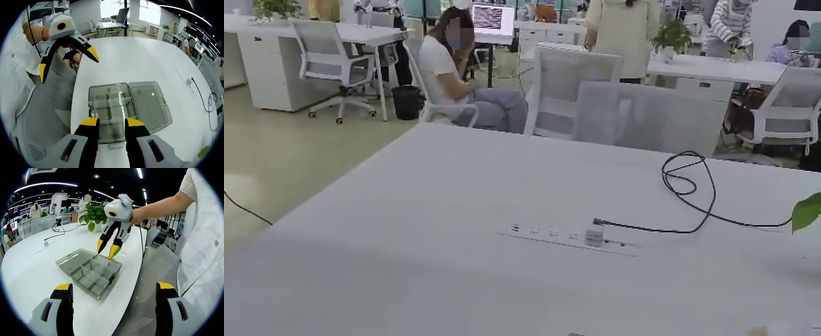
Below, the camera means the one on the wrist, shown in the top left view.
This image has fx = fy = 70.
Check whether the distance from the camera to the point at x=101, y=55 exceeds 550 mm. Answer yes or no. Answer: no
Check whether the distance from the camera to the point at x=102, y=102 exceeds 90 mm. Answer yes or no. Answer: yes
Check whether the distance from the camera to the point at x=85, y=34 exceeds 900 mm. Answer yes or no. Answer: yes
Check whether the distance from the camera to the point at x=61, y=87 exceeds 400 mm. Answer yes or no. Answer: no
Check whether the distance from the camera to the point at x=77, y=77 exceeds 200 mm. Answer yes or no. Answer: yes
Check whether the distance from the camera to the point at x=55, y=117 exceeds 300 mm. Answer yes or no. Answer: no
